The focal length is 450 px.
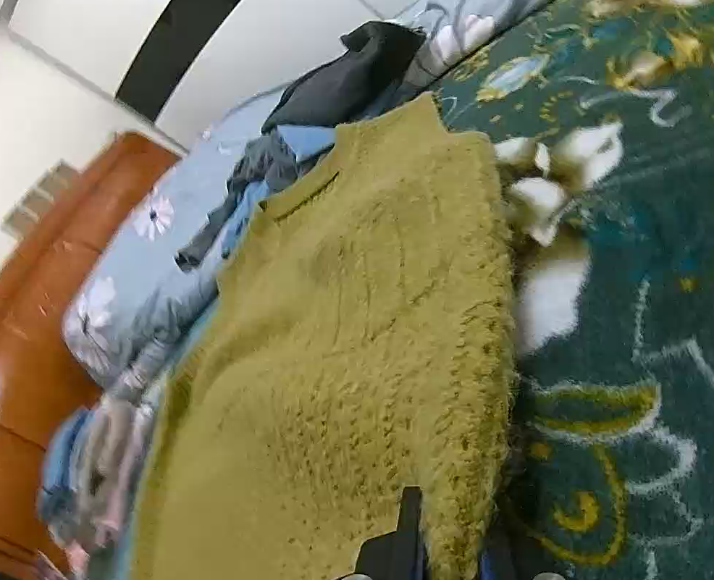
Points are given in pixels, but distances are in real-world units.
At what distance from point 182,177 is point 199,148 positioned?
185 mm

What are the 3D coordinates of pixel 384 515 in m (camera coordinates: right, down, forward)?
(0.007, 0.073, 0.132)

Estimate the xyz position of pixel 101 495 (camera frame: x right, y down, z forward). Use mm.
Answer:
(-423, 289, 567)

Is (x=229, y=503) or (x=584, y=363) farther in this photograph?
(x=229, y=503)

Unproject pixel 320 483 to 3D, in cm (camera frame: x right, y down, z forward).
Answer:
(-1.7, 7.6, 16.7)

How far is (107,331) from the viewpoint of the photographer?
0.953m

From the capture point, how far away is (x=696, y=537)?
0.066m

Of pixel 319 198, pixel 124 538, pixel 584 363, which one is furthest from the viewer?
pixel 124 538

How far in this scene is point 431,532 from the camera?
0.284 ft

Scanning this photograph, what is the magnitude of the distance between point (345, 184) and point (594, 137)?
10.82 inches

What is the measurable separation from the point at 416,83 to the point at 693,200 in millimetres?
434

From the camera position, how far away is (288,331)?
1.028ft

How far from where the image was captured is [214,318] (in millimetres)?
554

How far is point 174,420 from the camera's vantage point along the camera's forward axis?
0.460 m

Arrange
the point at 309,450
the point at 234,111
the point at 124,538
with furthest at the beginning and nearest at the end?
1. the point at 234,111
2. the point at 124,538
3. the point at 309,450

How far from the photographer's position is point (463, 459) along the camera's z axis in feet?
0.322

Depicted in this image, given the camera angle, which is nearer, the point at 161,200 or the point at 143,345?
the point at 143,345

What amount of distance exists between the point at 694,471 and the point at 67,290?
4.870 ft

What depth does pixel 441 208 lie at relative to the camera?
205 mm

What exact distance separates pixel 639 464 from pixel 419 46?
0.510 metres

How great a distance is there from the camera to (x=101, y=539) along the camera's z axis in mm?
577

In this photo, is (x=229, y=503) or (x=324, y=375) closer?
(x=324, y=375)

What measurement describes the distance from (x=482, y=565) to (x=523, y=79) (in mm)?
324
